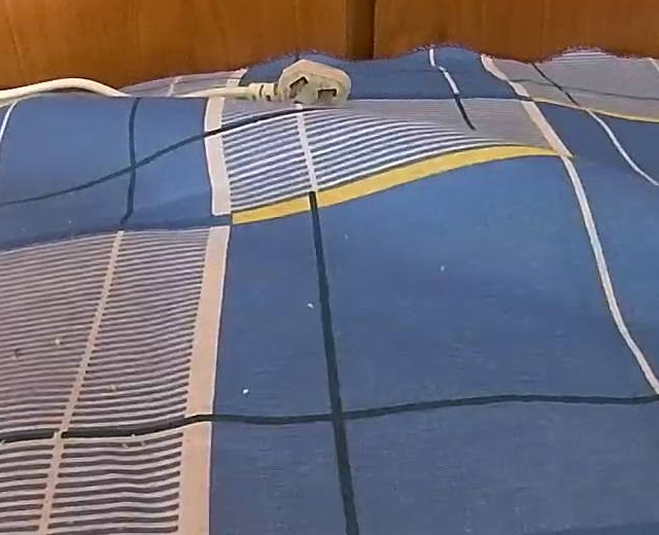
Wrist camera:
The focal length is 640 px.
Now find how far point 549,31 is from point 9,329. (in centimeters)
approximately 40.8 centimeters

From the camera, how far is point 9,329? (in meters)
approximately 0.202 meters

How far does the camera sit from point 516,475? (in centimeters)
approximately 14.1 centimeters

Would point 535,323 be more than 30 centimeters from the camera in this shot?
nope

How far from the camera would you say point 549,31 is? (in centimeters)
approximately 43.6 centimeters

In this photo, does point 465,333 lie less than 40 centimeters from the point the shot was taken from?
yep

